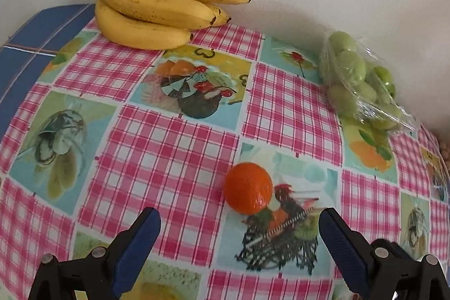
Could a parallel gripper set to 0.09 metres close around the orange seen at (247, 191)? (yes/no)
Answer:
Yes.
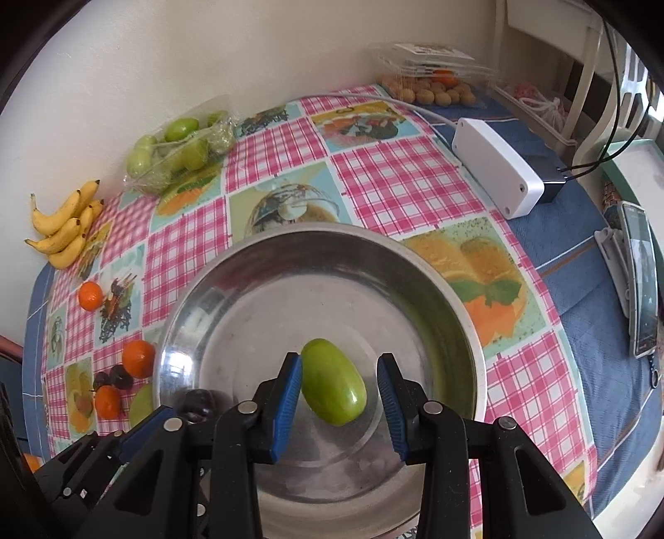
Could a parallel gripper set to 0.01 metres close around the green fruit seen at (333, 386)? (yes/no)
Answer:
No.
